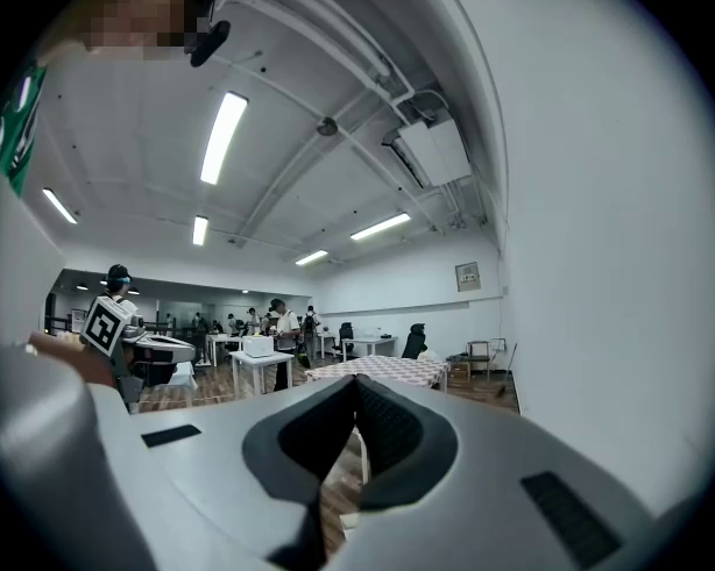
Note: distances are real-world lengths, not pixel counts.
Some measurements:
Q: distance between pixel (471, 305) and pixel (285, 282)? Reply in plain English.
Estimated: 16.5 feet.
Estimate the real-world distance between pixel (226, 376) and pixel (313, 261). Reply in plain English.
The distance is about 13.2 feet.
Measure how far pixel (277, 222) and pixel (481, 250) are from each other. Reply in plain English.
Approximately 14.3 feet.
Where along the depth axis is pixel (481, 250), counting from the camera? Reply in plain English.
I'd estimate 10.0 feet.
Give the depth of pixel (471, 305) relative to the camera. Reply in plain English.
I'd estimate 10.2 feet.
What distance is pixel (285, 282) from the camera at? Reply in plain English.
17.5 feet, roughly.
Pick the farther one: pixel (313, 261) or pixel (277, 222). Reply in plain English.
That would be pixel (313, 261).
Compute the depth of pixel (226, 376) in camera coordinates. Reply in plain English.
Somewhere near 9.9 feet.
